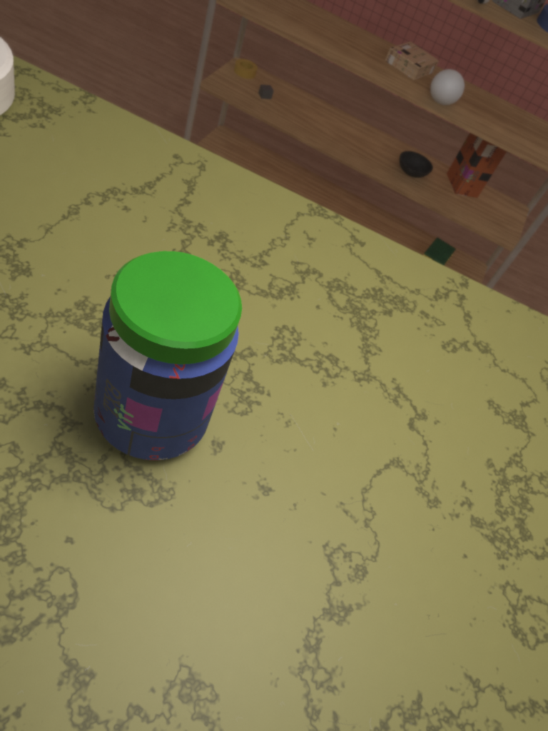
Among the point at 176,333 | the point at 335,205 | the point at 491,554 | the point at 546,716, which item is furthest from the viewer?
the point at 335,205

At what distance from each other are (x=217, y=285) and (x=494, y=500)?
0.719 feet

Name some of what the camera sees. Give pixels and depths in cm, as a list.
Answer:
- jar [164, 353]: 27.0 cm

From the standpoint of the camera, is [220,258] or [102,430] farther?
[220,258]

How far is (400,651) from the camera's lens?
1.033 feet

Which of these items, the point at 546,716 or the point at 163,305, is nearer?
the point at 163,305

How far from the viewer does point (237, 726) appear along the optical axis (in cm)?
27.6

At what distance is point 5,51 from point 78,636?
414 millimetres

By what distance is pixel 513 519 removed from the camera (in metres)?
0.382

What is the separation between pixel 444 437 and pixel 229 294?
0.189m

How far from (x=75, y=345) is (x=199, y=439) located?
0.312 feet

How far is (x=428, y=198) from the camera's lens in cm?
145.5

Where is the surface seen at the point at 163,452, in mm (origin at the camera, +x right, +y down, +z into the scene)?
(-57, 45, 331)

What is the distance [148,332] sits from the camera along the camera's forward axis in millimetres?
265

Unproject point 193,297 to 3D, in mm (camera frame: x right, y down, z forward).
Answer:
(-36, -30, 284)

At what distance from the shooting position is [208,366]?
0.938 feet

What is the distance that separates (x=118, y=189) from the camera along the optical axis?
0.466 metres

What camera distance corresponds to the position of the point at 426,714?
30.0 cm
